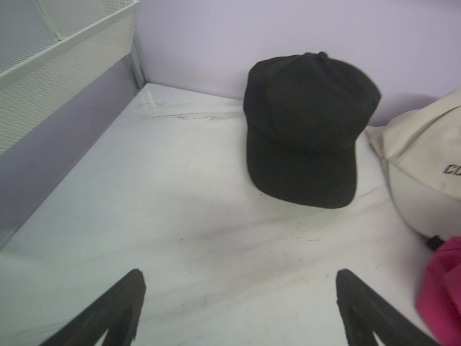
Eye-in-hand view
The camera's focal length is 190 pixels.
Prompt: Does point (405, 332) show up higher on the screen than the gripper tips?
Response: No.

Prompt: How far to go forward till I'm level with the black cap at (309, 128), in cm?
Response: Looks like 20.7 centimeters.

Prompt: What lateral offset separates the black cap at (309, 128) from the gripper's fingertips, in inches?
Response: Probably 3.7 inches to the right.

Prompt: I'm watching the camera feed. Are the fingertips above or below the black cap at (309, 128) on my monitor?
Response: The fingertips appear below the black cap at (309, 128) in the camera image.

